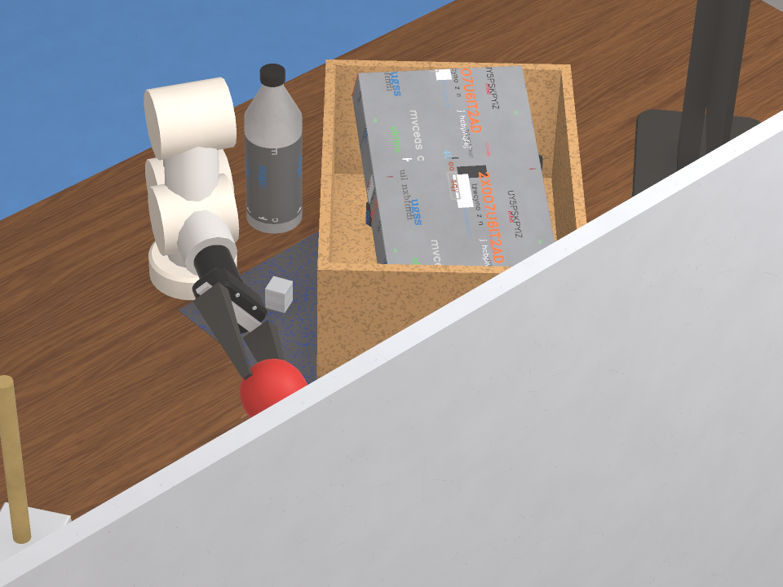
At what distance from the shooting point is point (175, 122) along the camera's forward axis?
2493 mm

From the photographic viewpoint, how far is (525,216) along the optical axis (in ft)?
8.529

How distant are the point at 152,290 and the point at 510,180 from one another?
1.466 feet

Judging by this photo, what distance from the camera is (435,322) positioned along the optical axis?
6.020ft

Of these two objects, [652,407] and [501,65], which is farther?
[501,65]

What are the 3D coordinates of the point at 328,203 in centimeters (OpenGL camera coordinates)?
(-7.1, 10.2, -254.3)

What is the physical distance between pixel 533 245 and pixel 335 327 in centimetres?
25.5

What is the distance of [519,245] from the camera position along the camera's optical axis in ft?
8.472

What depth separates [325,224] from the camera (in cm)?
251.4

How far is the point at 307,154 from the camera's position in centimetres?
289.3

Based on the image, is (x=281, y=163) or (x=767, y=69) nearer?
(x=281, y=163)

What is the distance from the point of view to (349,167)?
2.851 metres

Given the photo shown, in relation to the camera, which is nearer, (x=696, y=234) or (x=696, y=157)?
(x=696, y=234)

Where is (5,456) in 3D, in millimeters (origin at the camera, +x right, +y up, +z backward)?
(-389, -165, -2267)

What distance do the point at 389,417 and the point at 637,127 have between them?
3.890ft

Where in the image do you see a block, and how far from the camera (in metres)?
(279, 294), 2.640 metres

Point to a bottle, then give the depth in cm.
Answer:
(273,156), 269.1 cm

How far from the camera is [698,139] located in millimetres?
2826

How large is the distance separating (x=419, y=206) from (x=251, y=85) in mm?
1841
